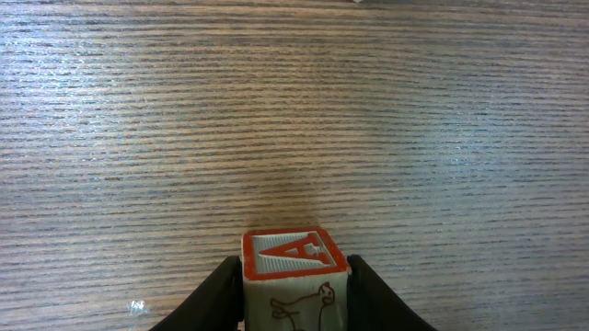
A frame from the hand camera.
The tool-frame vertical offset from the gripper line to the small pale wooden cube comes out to 1.2 cm up.
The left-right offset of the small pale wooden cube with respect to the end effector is 0.1 cm to the right.
